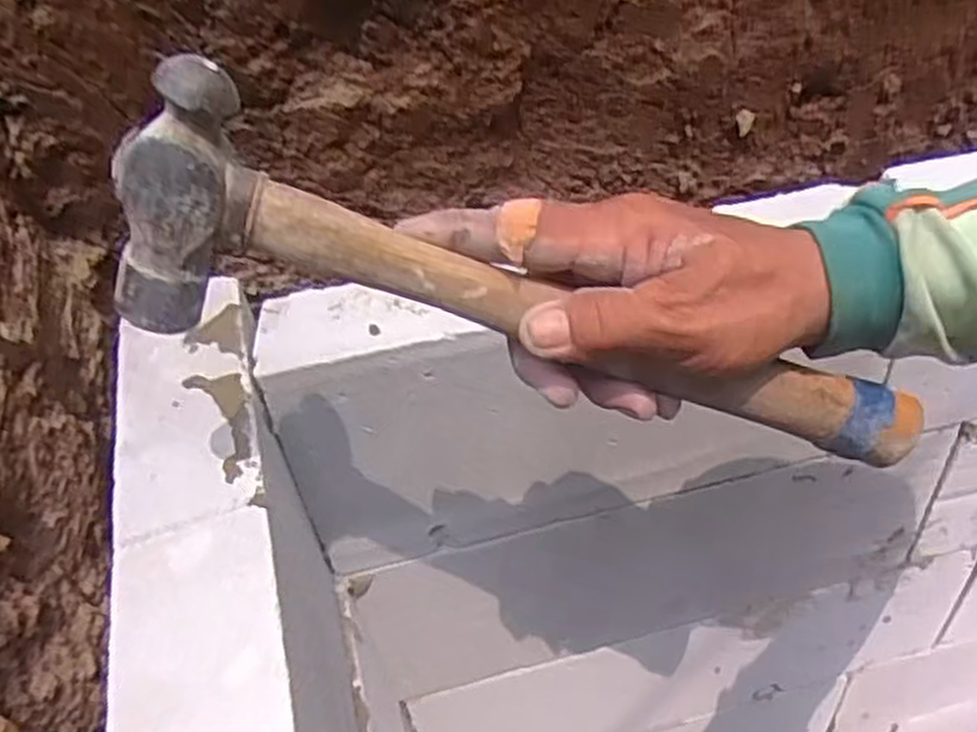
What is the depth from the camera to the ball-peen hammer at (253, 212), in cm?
34.7
